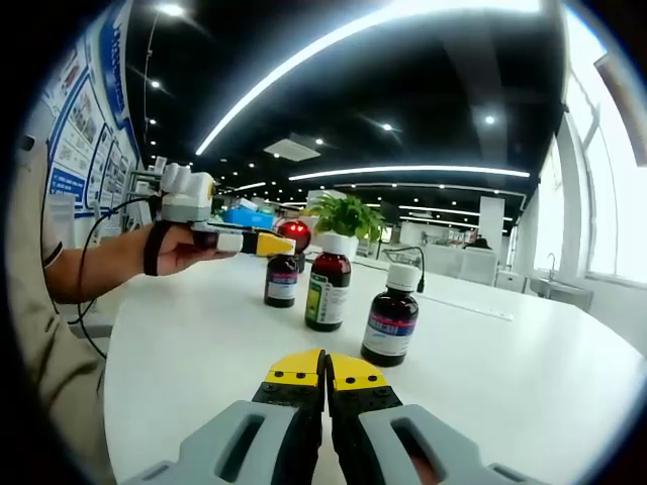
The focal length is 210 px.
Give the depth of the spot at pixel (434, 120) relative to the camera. 8.1 ft
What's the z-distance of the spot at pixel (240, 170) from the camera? 17.6 ft
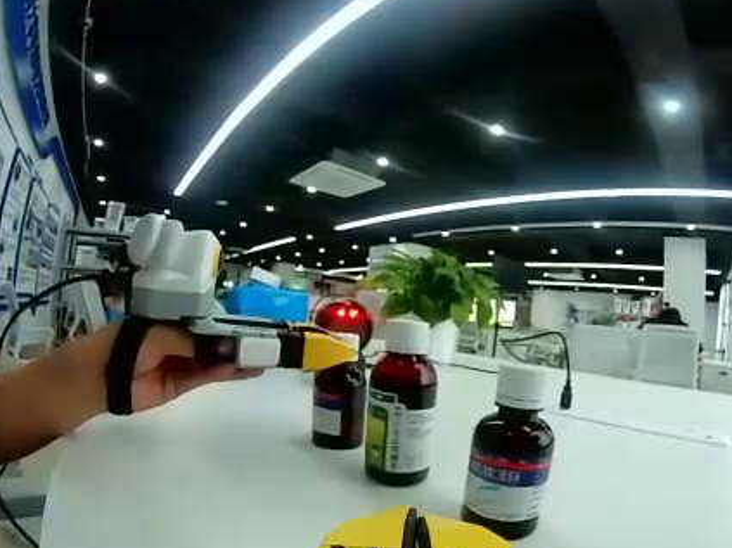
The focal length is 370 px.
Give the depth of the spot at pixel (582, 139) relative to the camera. 9.4 ft
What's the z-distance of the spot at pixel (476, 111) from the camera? 9.8 ft
